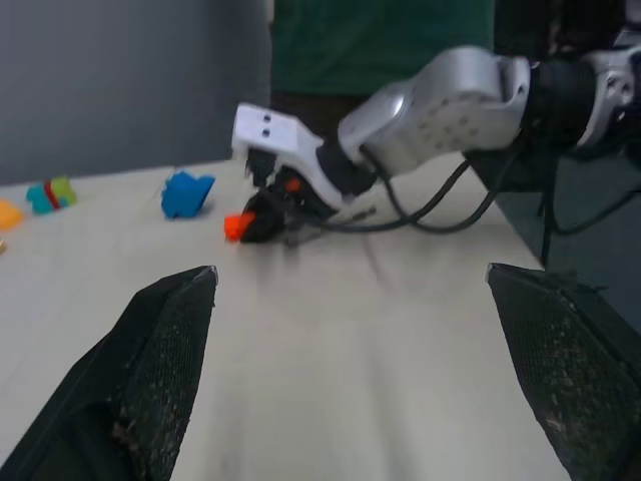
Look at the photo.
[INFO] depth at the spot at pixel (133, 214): 0.47 m
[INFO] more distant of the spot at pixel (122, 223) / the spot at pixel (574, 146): the spot at pixel (122, 223)
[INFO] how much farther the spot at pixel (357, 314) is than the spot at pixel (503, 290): 0.19 m
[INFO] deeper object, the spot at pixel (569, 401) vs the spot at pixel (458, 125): the spot at pixel (458, 125)
